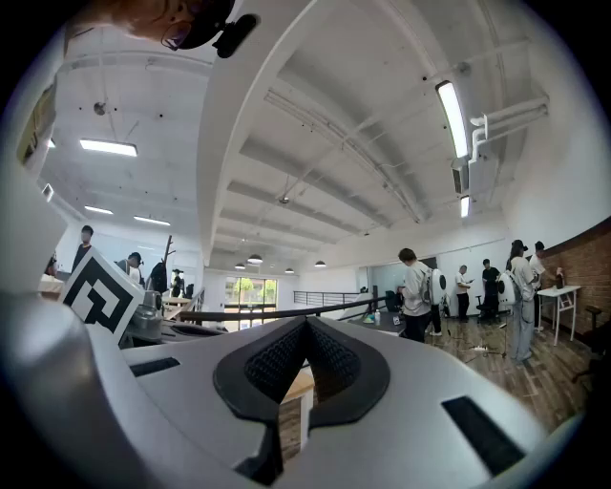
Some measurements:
Q: From this vantage point, how far off is pixel x=328, y=241?
A: 6.58 m
Q: Distance of pixel x=394, y=221 from camera < 10 m? True or false?
A: true
Q: Identify whichever of pixel x=233, y=180 and pixel x=321, y=201 lies farther from the camera.
A: pixel x=321, y=201
Q: distance from camera to pixel x=384, y=128?
A: 1.69 m
Q: What distance is pixel x=287, y=168 from the camera at?
A: 2.68 m
Q: Find the depth of pixel x=277, y=193.
A: 3.67 m
Q: Measure how far pixel x=394, y=221 and pixel x=233, y=180 are from each other.
A: 5.57 m
